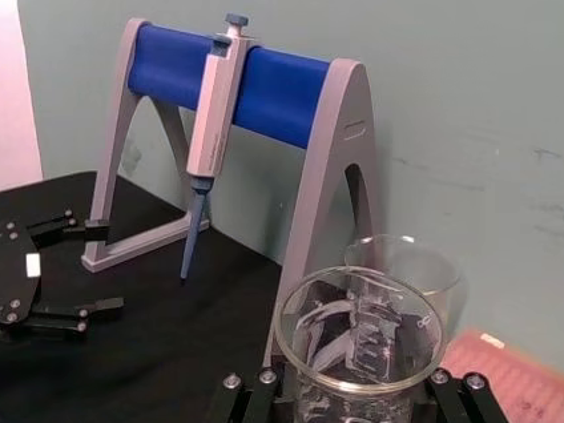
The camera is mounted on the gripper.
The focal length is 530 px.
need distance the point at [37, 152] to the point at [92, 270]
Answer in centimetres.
59.7
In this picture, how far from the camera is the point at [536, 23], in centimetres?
35.0
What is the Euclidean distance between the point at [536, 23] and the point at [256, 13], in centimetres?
29.7
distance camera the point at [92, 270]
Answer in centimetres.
60.8
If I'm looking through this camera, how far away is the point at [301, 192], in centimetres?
39.9
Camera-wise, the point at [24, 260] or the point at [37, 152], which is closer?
point at [24, 260]
